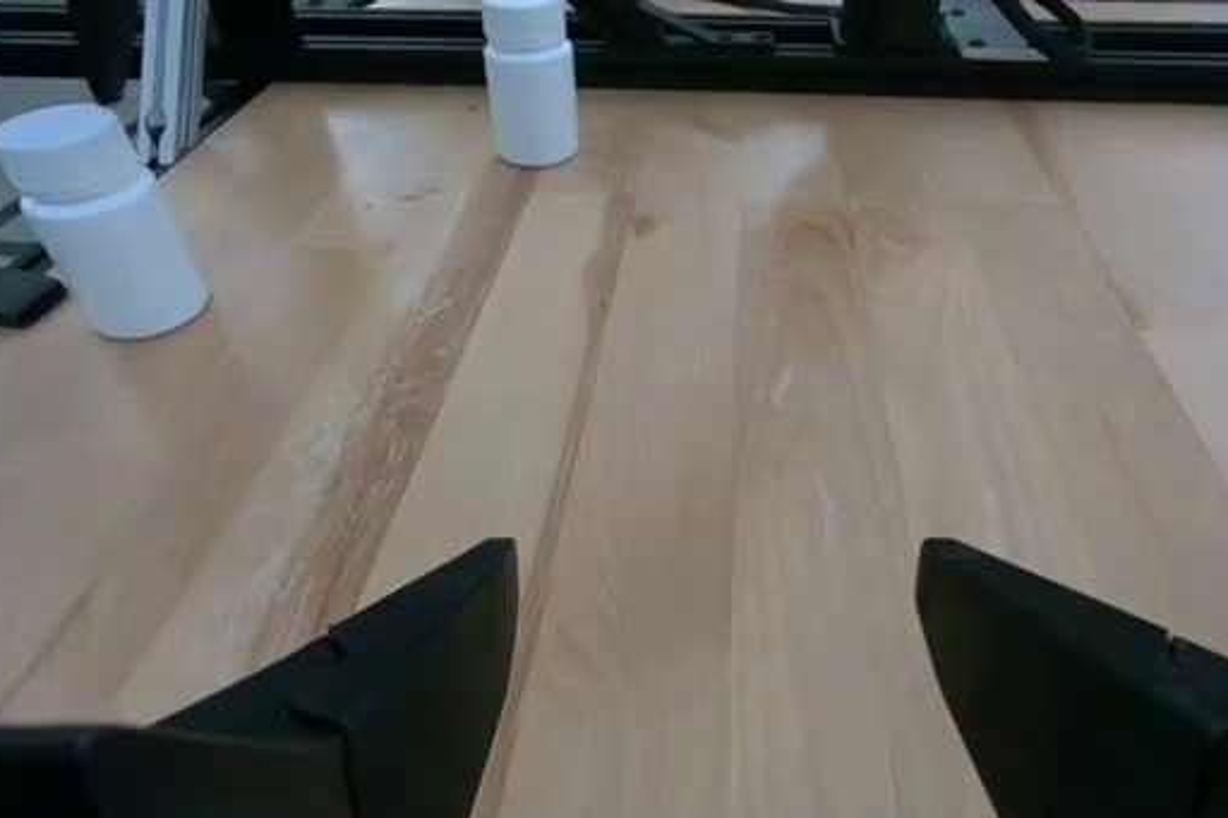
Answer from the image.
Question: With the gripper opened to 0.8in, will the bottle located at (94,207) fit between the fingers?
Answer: no

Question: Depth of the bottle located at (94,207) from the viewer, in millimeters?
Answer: about 246mm

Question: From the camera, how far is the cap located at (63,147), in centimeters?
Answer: about 23.4cm

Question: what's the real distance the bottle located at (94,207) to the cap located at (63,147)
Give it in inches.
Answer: about 0.8in

